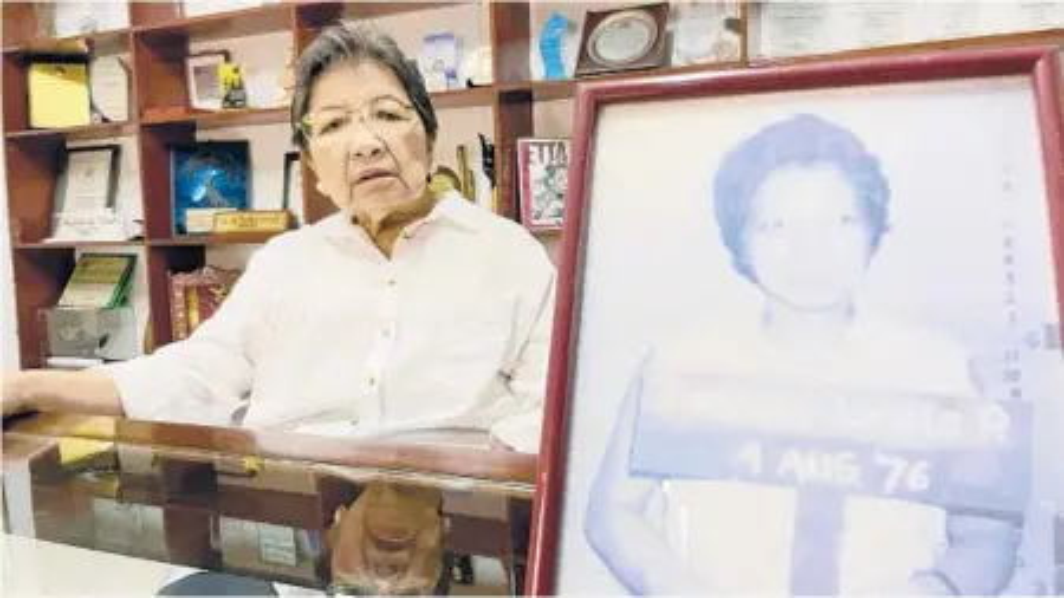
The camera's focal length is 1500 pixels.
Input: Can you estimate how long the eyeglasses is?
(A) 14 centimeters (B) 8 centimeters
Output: A
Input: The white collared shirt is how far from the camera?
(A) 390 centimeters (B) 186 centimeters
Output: B
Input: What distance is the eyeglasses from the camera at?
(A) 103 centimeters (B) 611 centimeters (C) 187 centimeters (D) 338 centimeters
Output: C
